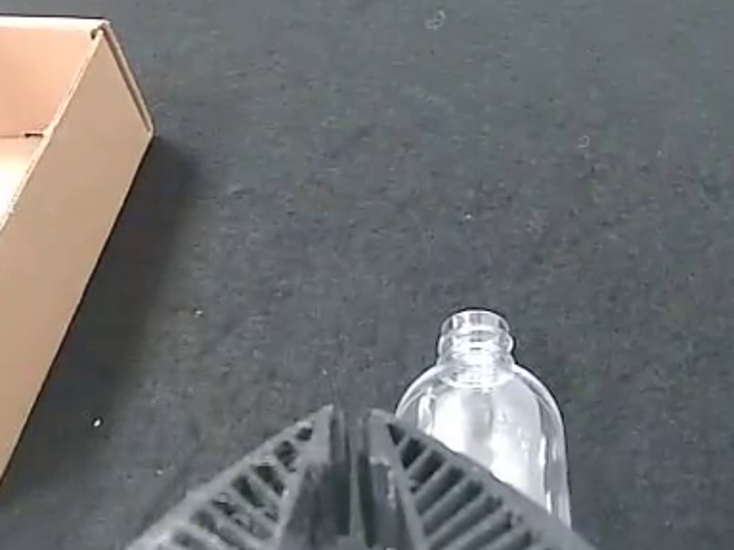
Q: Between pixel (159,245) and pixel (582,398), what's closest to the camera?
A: Should be pixel (582,398).
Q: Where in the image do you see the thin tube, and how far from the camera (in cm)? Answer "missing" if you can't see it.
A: missing
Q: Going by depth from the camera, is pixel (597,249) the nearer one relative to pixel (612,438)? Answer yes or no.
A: No.
